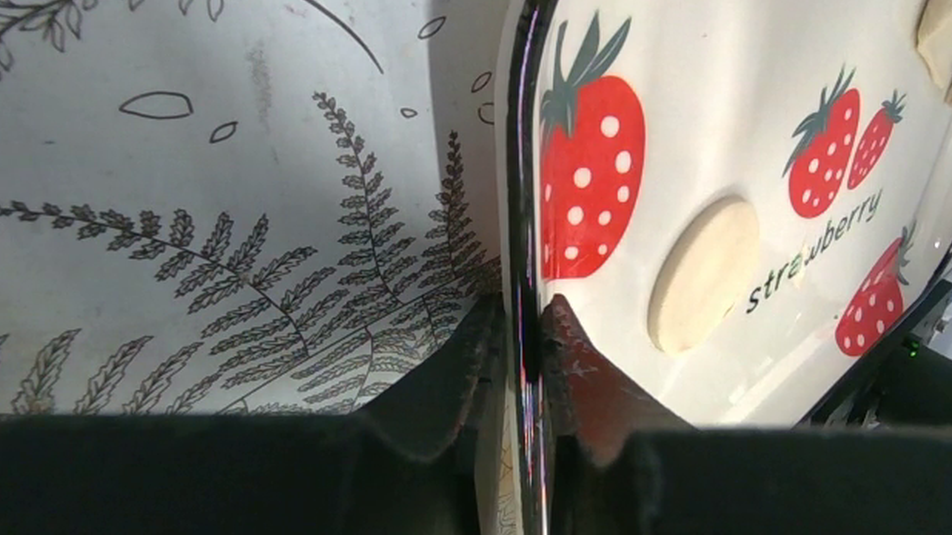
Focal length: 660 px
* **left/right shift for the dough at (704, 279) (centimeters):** right: 6
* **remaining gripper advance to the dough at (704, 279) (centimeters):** 4
